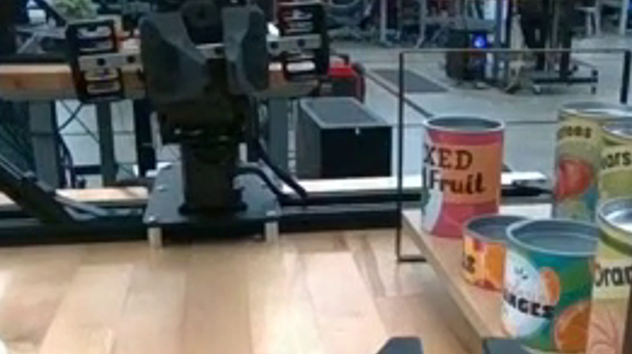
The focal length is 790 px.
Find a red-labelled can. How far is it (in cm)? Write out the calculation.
Pixel: (463, 141)
Edges: (422, 177), (500, 177)
Size in pixels = 500 - 422 = 78 px
Actual size ~ 5.9 cm
Depth = focal length * actual size / size in pixels = 790 * 5.9 / 78 = 59.8 cm
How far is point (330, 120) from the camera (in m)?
2.55
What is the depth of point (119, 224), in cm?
73.3
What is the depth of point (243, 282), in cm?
64.5
